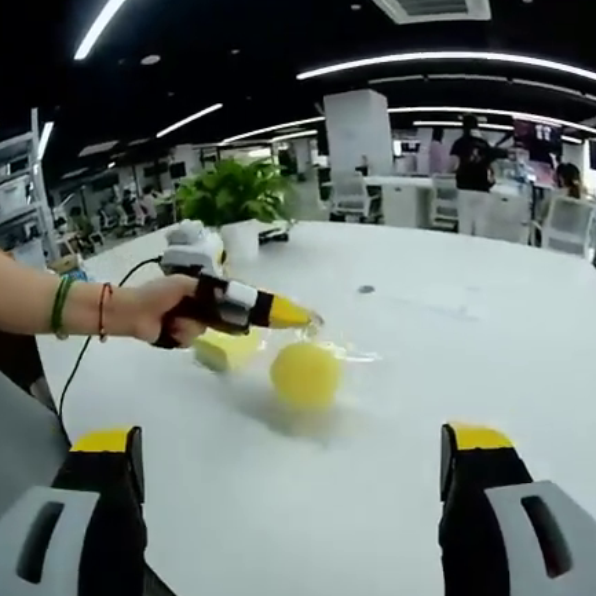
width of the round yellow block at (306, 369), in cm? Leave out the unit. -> 7.9
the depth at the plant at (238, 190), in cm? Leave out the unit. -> 77.2
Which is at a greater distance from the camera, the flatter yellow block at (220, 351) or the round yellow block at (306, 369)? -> flatter yellow block
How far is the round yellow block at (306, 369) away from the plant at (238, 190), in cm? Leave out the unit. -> 62.3
